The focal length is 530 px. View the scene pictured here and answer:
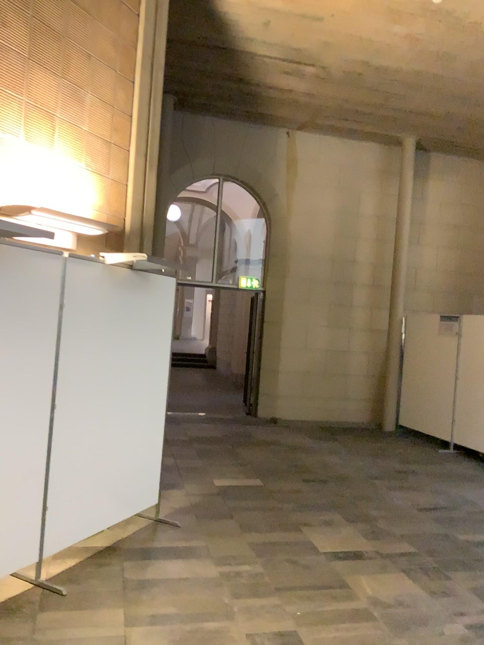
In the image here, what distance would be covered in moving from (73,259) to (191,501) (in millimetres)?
2382

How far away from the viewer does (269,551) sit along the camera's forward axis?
3713mm

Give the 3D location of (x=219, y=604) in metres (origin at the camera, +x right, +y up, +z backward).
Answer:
(-0.12, -1.63, -3.01)

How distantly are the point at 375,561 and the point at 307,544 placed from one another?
0.49 meters

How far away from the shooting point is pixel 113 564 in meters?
3.40

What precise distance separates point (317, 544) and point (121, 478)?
1501 millimetres

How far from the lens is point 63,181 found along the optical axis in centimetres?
340

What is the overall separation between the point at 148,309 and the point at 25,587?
1893 millimetres

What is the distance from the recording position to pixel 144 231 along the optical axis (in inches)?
164

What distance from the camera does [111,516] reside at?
3725mm

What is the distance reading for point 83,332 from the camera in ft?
10.9

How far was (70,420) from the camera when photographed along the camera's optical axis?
3283 mm

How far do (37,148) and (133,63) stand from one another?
1.22 metres

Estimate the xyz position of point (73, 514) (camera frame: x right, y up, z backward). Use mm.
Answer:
(-1059, -1253, -3369)

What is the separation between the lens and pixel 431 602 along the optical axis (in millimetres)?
3221

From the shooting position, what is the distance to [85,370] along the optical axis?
3381 mm

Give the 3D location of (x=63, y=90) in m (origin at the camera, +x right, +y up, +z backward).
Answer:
(-1.13, 1.42, -3.38)

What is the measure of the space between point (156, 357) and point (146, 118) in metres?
1.80
